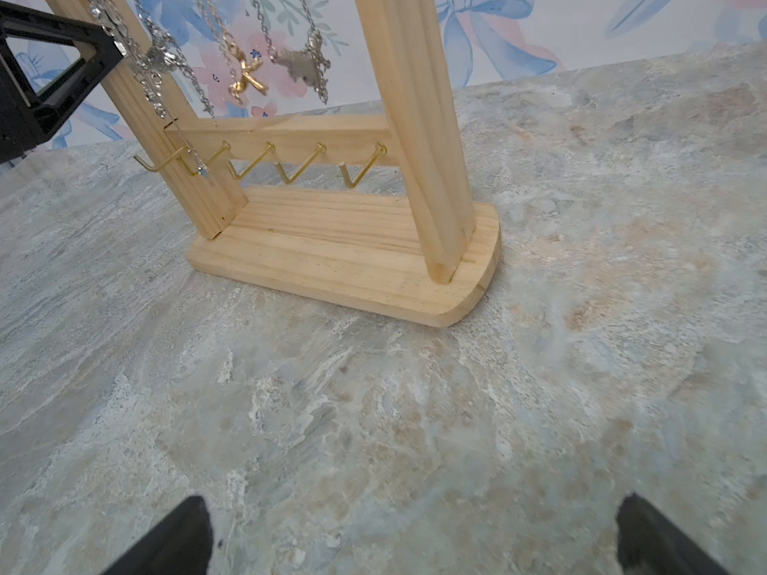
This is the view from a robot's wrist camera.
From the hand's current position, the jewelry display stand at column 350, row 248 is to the left.
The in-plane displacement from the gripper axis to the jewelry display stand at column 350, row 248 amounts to 2.0 inches to the left and 1.3 inches down.
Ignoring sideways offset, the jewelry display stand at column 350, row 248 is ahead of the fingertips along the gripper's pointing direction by 8.4 inches.
